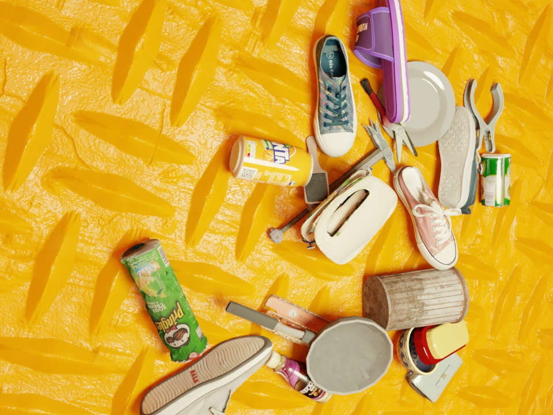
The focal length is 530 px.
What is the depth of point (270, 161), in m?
0.945
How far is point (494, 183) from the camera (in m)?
1.196
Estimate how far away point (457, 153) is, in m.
1.125
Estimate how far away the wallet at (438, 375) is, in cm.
125.0
